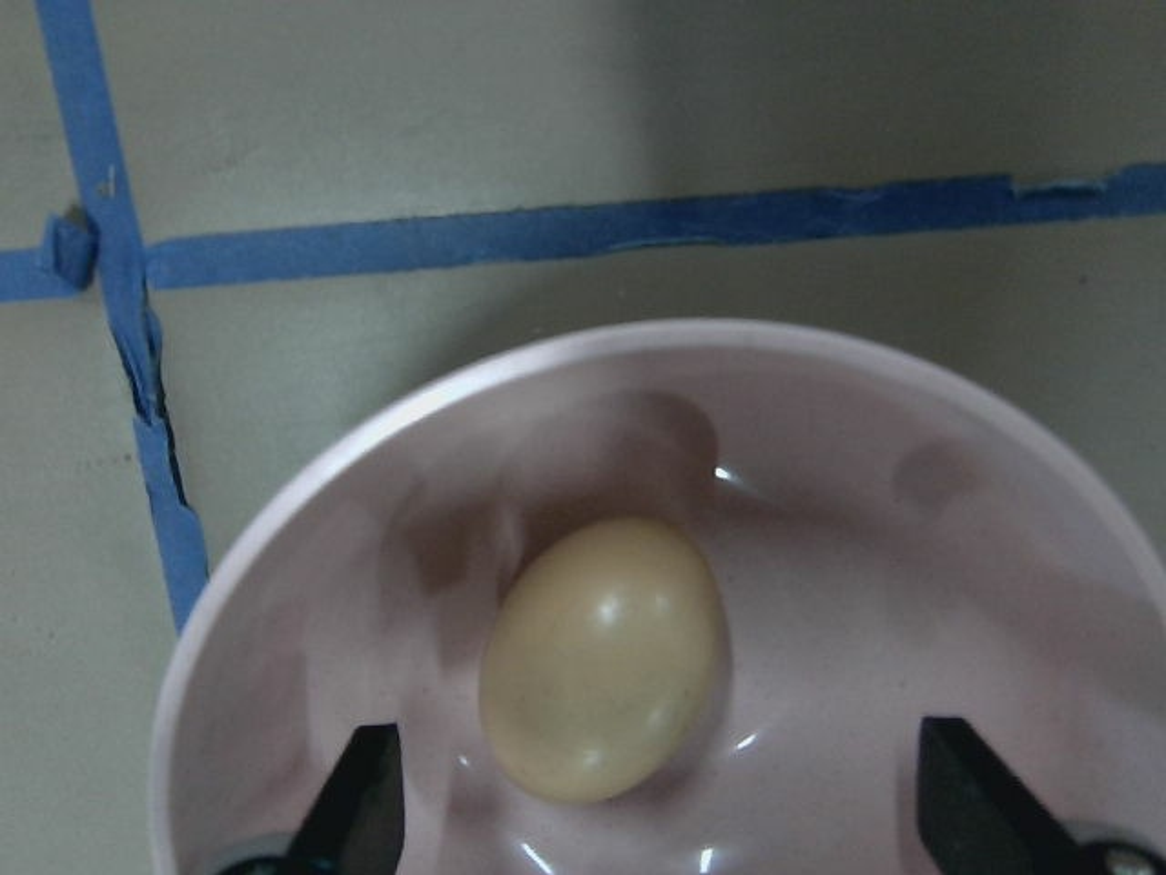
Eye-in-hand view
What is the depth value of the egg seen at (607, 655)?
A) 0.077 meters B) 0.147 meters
B

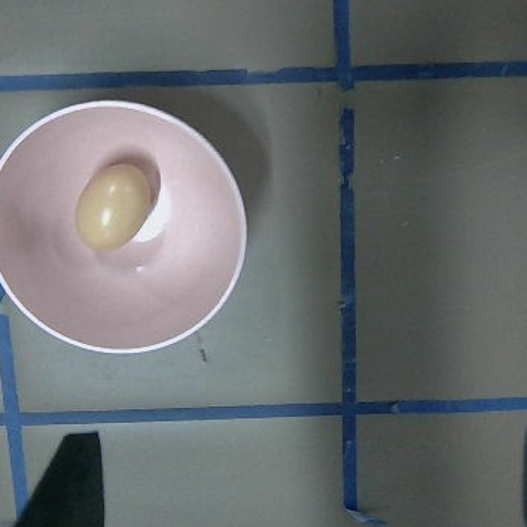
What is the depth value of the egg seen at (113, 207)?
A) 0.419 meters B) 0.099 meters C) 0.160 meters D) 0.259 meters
A

